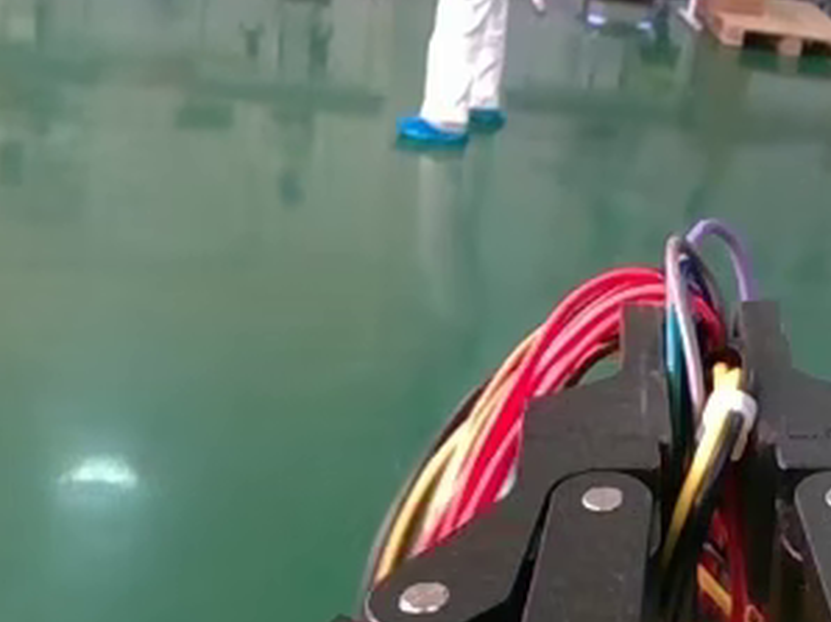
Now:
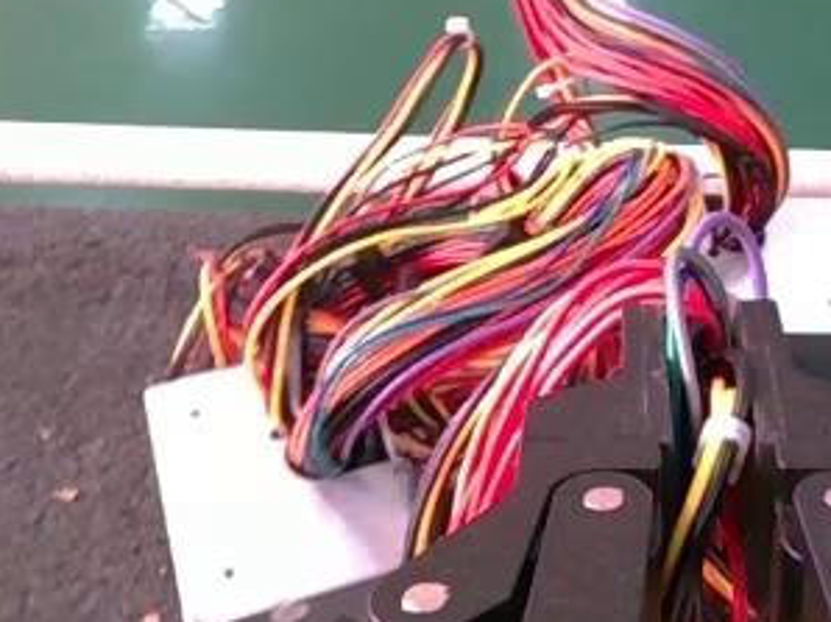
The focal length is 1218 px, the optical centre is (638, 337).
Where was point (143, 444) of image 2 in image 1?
out of view
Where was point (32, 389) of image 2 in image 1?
out of view
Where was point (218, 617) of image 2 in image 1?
out of view
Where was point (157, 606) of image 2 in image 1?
out of view
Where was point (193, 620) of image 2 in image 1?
out of view
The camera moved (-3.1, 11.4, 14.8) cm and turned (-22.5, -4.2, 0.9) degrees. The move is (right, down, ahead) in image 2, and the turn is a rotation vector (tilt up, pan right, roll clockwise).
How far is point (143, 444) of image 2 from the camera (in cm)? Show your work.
Same point in image 1: out of view, so can't triangulate
Depth ≈ 52.2 cm
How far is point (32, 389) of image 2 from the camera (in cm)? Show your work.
Same point in image 1: out of view, so can't triangulate
Depth ≈ 53.5 cm
